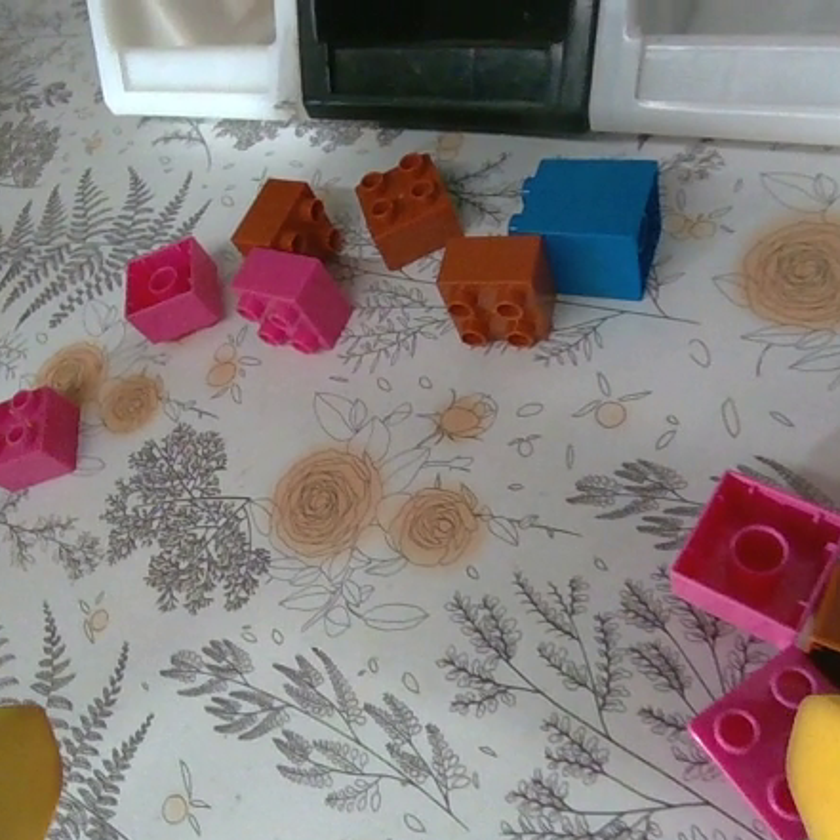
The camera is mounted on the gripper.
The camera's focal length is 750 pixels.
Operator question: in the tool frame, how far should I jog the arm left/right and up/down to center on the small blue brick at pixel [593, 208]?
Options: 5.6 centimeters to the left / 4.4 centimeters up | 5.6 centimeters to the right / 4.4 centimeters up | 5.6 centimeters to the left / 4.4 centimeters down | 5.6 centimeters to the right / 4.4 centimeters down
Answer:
5.6 centimeters to the right / 4.4 centimeters up
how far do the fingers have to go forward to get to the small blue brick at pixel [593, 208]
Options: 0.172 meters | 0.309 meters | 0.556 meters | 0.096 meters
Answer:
0.172 meters
